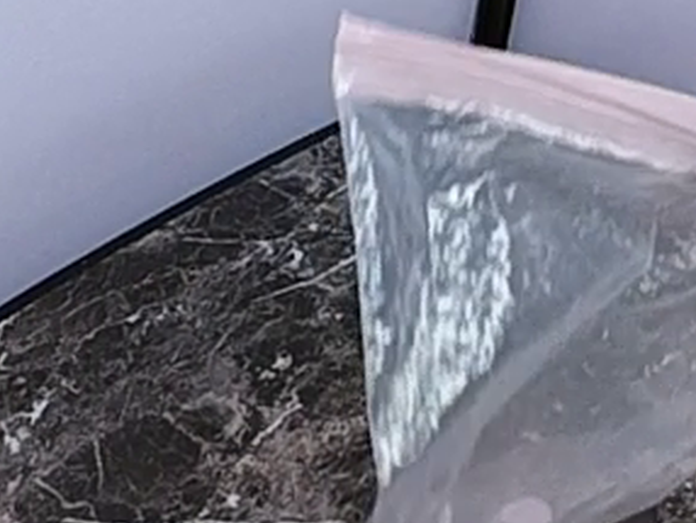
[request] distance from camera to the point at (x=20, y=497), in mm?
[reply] 438 millimeters
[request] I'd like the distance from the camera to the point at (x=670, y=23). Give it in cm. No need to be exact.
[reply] 78 centimeters
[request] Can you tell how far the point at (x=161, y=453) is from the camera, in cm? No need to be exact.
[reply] 47 centimeters
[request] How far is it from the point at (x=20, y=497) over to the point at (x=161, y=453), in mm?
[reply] 87 millimeters
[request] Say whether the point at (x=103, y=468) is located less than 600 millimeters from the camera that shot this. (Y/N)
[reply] Y
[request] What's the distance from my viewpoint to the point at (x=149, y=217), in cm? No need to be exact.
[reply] 67 centimeters
